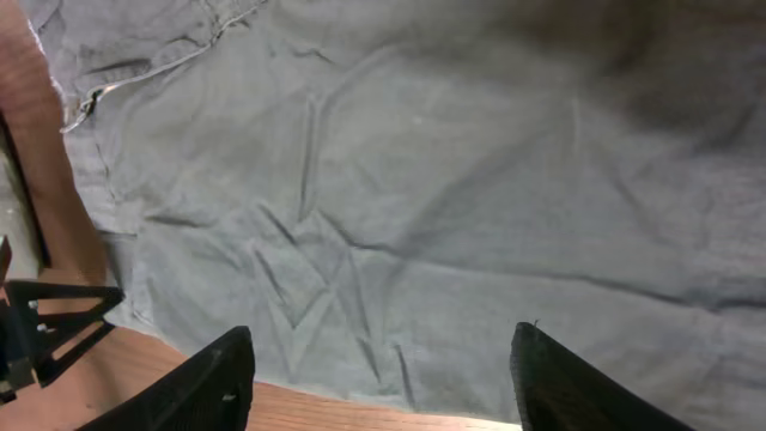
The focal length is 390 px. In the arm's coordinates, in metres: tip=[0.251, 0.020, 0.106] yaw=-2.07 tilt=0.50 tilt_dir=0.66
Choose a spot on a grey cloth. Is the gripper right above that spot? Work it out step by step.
Grey cloth: at (421, 172)
Going straight down, the gripper lands at: (484, 235)
Offset right in the image ≈ -0.035 m
Offset up in the image ≈ 0.030 m
Image right, in the arm's axes = (cos(yaw), sin(yaw)) = (cos(-2.07), sin(-2.07)) = (-0.479, -0.878)
Image up, in the arm's axes = (-sin(yaw), cos(yaw)) = (0.878, -0.479)
Move = offset right · image right + offset up · image up = -0.035 · (-0.479, -0.878) + 0.030 · (0.878, -0.479) = (0.043, 0.016) m
Goal = tip + move = (0.251, 0.020) + (0.043, 0.016) = (0.294, 0.036) m
Distance to move = √(0.043² + 0.016²) = 0.046 m
Lined up (within 0.02 m)? 0.046 ≥ 0.02, so no
